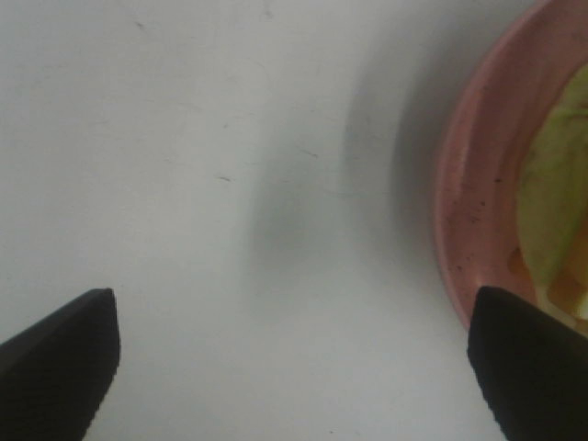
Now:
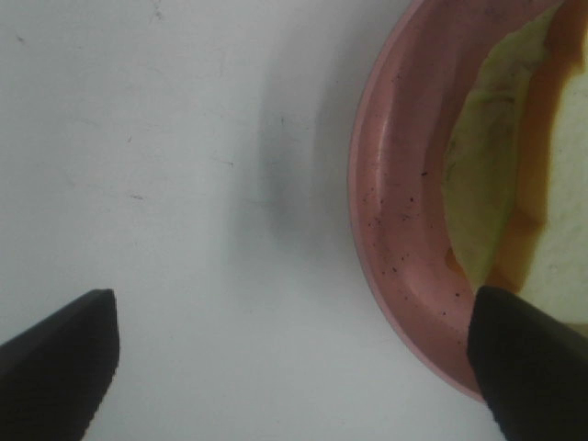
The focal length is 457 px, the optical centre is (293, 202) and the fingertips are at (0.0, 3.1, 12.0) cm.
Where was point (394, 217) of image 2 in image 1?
[465, 218]
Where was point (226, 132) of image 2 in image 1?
[314, 126]
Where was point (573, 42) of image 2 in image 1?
out of view
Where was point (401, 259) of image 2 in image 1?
[466, 258]
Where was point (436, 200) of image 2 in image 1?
[507, 206]
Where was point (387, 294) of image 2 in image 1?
[456, 288]
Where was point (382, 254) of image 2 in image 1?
[450, 253]
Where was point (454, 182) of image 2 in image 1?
[529, 190]
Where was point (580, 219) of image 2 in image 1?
out of view
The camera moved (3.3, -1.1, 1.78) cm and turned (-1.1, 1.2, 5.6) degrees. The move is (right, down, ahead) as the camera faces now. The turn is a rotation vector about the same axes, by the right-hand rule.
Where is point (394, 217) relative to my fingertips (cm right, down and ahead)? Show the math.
Match in image 1: (465, 218)
Lens distortion: small
Without the rotation = (465, 218) rotated by (1.1, -1.2, -5.6) degrees = (454, 193)
Parallax in x = 454 - 394 = 60 px
Pixels from centre = 454 - 293 = 161 px
Depth = (focal length * move right - pixels from centre * move ahead) / parallax = (457 * 3.3 - 161 * 1.78) / 60 = (1508.1 - 286.58) / 60 = 1221.52 / 60 = 20.4 cm
Right of the camera = (x - centre x) * depth / focal length = (394 - 293) * 20.4 / 457 = 4.5 cm
Down from the camera = (y - centre y) * depth / focal length = (217 - 202) * 20.4 / 457 = 0.7 cm
Offset = (right, down, depth) - fingertips = (4.5, 0.7, 20.4) - (0.0, 3.1, 12.0) = (4.5, -2.4, 8.4) cm
Between the fingers? no
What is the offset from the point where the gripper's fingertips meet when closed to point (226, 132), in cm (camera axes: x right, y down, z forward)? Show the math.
Match in image 1: (314, 126)
Lens distortion: small
Without the rotation = (314, 126) rotated by (1.1, -1.2, -5.6) degrees = (297, 116)
Parallax in x = 297 - 226 = 71 px
Pixels from centre = 297 - 293 = 4 px
Depth = (focal length * move right - pixels from centre * move ahead) / parallax = (457 * 3.3 - 4 * 1.78) / 71 = (1508.1 - 7.12) / 71 = 1500.98 / 71 = 21.1 cm
Right of the camera = (x - centre x) * depth / focal length = (226 - 293) * 21.1 / 457 = -3.1 cm
Down from the camera = (y - centre y) * depth / focal length = (132 - 202) * 21.1 / 457 = -3.2 cm
Offset = (right, down, depth) - fingertips = (-3.1, -3.2, 21.1) - (0.0, 3.1, 12.0) = (-3.1, -6.3, 9.1) cm
Between the fingers? no
